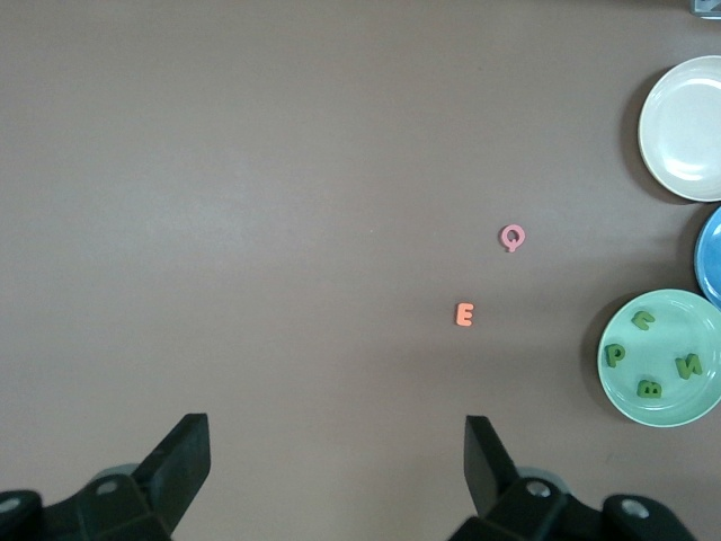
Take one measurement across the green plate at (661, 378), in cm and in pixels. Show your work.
Physical span ~ 19.7 cm
Edges: (659, 290), (659, 426)
Span in pixels = 426 - 290 = 136 px
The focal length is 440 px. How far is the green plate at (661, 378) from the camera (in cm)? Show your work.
Distance = focal length * physical span / span in pixels = 440 * 19.7 / 136 = 63.7 cm
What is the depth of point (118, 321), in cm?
62.6
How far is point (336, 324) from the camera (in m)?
0.632
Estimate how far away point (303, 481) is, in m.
0.643
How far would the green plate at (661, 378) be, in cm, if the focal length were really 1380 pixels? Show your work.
Distance = focal length * physical span / span in pixels = 1380 * 19.7 / 136 = 199.9 cm
